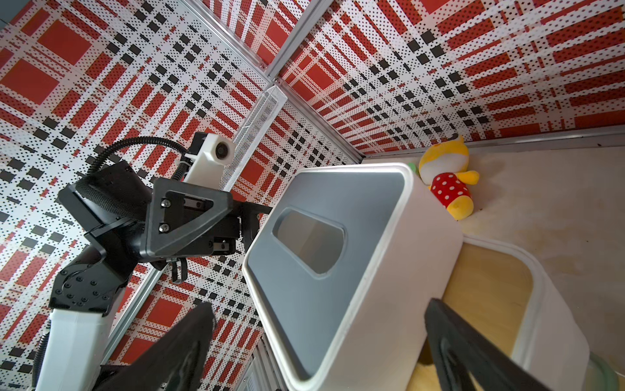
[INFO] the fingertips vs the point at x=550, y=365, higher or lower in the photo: higher
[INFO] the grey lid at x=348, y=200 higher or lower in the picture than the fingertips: higher
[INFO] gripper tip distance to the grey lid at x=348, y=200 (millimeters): 74
